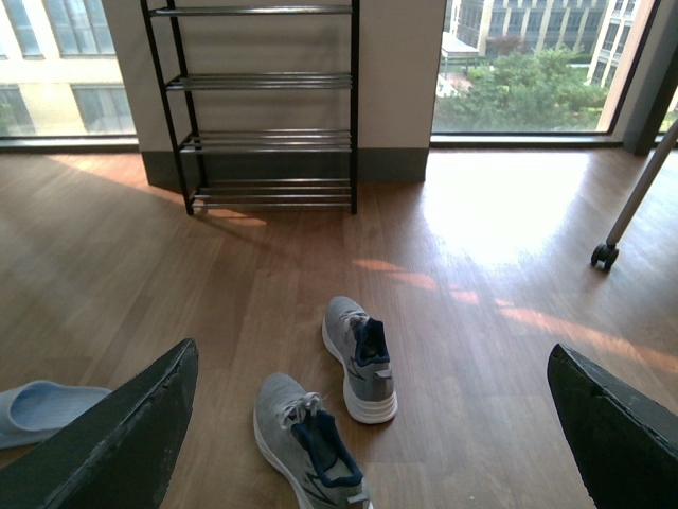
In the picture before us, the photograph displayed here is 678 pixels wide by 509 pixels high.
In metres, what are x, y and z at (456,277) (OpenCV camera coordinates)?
(0.269, 0.040, 0.972)

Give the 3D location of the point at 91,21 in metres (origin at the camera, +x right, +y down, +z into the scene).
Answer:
(-0.871, -0.837, 1.470)

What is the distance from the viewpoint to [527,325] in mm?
841

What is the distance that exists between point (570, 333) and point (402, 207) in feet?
1.971

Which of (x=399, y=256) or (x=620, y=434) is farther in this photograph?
(x=399, y=256)

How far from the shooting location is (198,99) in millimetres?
1229

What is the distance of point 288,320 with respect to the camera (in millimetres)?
848

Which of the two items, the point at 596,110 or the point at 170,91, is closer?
the point at 170,91

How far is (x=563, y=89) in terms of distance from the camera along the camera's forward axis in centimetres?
161.6

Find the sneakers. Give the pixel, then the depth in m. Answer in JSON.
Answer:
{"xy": [360, 357], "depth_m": 0.644}

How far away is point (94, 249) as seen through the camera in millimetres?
1063

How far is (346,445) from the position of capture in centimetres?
63.1

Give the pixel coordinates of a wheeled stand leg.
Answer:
[625,212]

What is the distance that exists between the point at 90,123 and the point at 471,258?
154.5 centimetres

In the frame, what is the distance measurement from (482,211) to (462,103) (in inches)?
23.69

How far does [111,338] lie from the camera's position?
2.629ft

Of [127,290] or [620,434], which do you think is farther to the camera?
[127,290]

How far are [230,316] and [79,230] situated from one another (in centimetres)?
59.4

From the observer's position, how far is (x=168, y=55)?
1143 mm
